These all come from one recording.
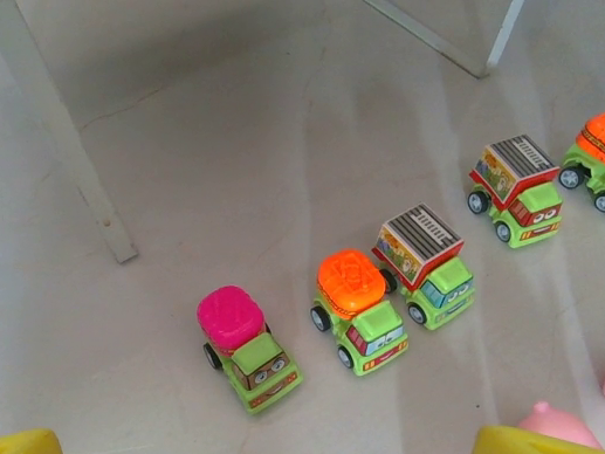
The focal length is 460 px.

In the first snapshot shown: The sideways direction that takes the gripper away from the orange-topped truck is left.
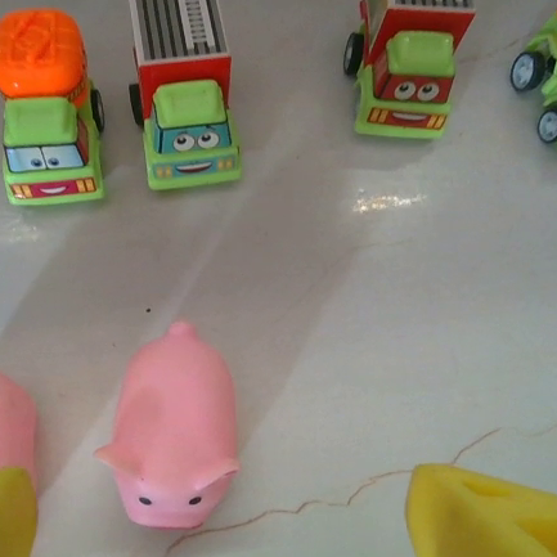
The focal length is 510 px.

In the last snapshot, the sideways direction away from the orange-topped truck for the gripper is right.
